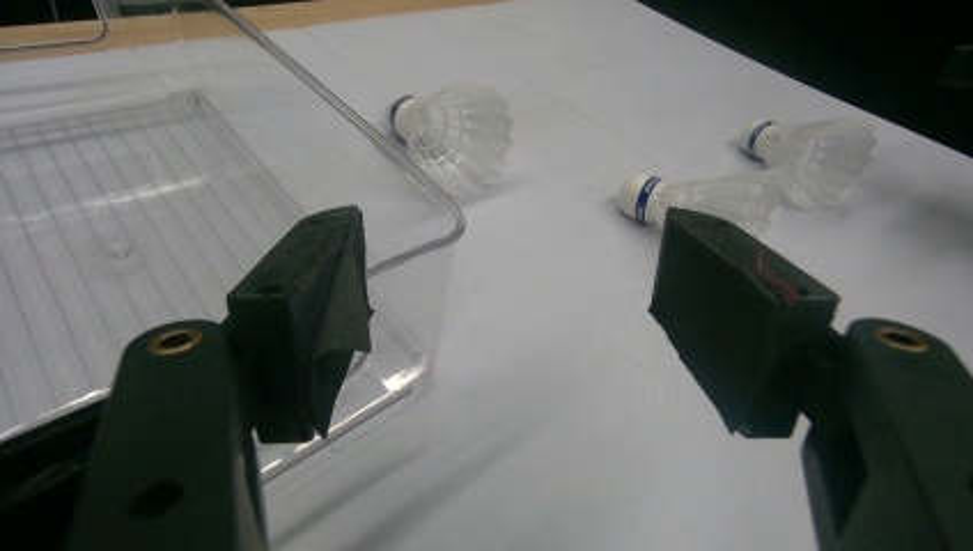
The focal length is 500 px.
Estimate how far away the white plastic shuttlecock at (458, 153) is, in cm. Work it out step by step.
Physical size: about 5.9 cm
Endpoints: (443, 89), (469, 194)
Apparent size = sqrt((469 - 443)^2 + (194 - 89)^2) = 108 px
Depth = focal length * physical size / apparent size = 500 * 5.9 / 108 = 27.3 cm
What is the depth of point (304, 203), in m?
0.24
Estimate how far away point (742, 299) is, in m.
0.08
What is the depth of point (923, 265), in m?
0.32
